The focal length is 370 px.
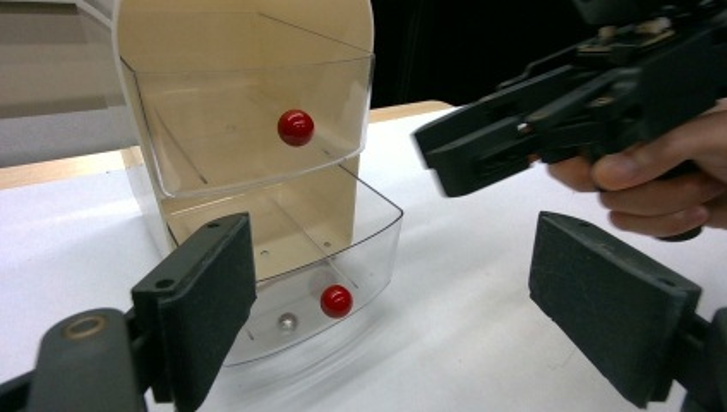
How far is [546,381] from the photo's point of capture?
0.756ft

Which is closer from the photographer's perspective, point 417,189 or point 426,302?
point 426,302

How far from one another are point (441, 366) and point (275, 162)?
0.528ft

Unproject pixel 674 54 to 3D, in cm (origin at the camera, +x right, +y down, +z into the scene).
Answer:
(11.8, -5.8, 14.0)

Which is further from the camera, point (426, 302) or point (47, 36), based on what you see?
point (47, 36)

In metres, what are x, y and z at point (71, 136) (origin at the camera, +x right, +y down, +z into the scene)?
(-1.101, -0.263, 1.390)

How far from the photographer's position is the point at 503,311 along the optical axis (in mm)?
277

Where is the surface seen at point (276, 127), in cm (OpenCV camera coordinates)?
(-4.1, -3.7, 17.6)

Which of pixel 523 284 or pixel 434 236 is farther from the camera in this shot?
pixel 434 236

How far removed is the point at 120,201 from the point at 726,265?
57.1 centimetres

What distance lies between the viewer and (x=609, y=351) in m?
0.072

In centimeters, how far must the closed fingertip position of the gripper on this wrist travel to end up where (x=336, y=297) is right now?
9.3

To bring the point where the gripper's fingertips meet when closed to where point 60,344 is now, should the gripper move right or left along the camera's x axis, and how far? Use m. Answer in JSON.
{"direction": "left", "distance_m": 0.055}

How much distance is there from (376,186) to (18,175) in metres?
0.375

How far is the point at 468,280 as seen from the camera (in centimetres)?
30.2

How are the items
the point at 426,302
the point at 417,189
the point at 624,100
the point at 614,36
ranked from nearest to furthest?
1. the point at 624,100
2. the point at 614,36
3. the point at 426,302
4. the point at 417,189

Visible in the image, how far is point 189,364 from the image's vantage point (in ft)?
0.217

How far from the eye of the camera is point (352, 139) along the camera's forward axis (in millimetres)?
220

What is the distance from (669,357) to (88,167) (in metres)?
0.503

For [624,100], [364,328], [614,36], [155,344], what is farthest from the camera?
[364,328]

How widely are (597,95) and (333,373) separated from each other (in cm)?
19.8

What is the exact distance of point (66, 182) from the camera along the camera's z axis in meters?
0.363

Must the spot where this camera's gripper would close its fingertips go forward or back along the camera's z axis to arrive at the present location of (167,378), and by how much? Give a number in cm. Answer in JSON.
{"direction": "back", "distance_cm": 4.7}

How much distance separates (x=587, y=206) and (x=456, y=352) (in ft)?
0.909

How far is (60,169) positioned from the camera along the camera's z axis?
1.323 ft

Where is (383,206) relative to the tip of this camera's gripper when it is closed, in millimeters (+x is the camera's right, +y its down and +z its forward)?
(3, -7, 127)

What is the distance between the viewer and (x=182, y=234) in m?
0.294
